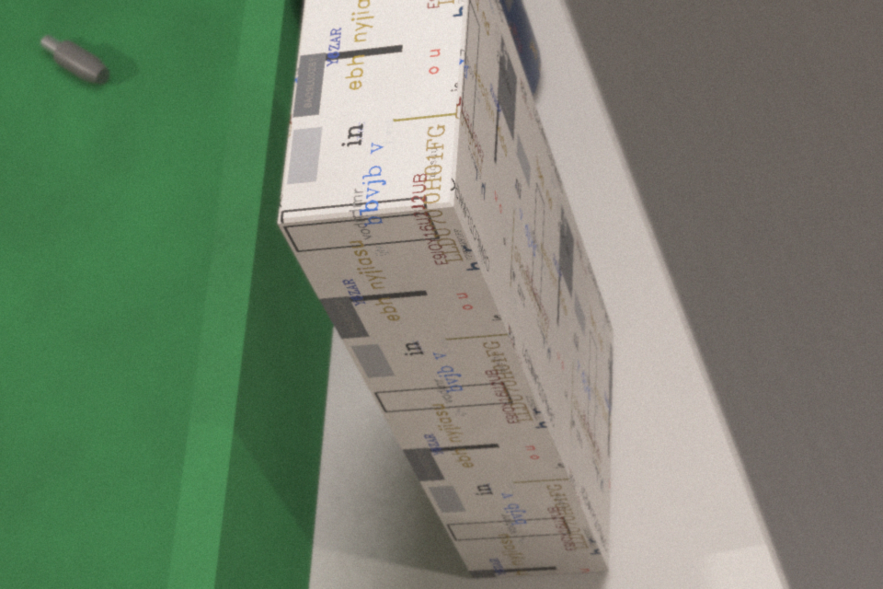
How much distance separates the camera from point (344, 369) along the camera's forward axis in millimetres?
680

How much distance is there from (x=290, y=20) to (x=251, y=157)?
0.193ft

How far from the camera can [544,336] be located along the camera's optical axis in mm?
554

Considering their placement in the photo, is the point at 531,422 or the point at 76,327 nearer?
the point at 531,422

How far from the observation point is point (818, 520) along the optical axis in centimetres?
160.3

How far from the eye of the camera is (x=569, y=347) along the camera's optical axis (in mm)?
587

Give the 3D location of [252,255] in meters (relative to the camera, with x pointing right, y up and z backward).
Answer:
(-0.055, 0.011, -0.618)

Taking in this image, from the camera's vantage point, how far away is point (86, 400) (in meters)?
0.695

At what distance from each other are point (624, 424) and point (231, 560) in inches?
5.34

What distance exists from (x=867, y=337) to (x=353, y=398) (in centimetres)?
106.9

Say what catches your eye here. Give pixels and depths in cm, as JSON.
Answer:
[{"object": "plug", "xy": [76, 60], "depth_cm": 76.7}]

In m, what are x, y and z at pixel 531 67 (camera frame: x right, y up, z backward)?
(0.030, 0.076, -0.708)

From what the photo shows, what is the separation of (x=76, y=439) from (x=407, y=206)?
10.05 inches

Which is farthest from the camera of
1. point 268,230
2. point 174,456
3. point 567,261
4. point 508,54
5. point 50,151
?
point 50,151

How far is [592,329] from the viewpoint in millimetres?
625

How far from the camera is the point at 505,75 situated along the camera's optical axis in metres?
0.533

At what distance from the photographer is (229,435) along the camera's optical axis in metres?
0.586

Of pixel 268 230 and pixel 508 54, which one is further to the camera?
pixel 268 230
